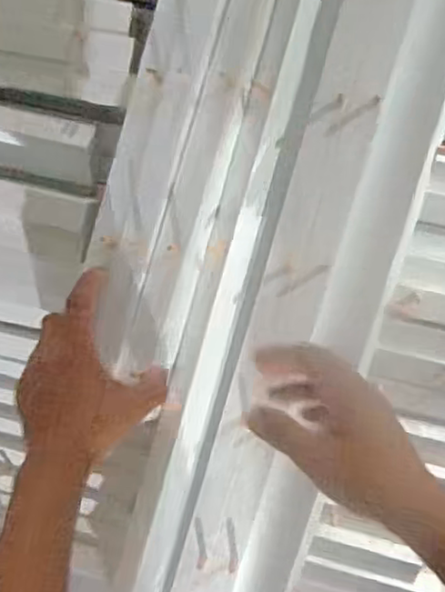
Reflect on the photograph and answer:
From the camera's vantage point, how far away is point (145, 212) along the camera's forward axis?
491 millimetres

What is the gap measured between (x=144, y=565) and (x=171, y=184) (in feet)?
1.028

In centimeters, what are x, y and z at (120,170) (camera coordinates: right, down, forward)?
(-7.8, -9.5, 49.8)

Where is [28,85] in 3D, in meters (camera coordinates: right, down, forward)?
(-0.155, -0.168, 0.525)

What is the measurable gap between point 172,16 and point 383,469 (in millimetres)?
355

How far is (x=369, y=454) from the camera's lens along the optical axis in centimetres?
38.6

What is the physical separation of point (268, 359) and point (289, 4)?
0.266 metres

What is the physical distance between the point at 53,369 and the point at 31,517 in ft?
0.326

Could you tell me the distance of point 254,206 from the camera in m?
0.512

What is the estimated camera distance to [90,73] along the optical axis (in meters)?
0.518

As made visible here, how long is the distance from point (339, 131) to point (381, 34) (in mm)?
74

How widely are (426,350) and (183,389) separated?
0.674ft

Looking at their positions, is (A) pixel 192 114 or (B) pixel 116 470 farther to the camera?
(B) pixel 116 470

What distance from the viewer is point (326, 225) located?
50.3cm

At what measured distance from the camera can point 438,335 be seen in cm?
54.3

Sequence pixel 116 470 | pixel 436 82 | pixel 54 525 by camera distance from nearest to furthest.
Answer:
pixel 54 525, pixel 436 82, pixel 116 470

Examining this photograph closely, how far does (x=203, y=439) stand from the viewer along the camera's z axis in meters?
0.541

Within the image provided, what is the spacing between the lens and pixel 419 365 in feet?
1.807

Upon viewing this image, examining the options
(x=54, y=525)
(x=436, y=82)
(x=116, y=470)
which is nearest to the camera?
(x=54, y=525)

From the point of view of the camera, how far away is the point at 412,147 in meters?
0.492

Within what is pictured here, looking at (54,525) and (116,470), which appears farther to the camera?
(116,470)

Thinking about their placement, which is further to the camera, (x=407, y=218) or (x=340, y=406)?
(x=407, y=218)

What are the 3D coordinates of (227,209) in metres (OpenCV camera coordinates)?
(0.003, -0.068, 0.519)
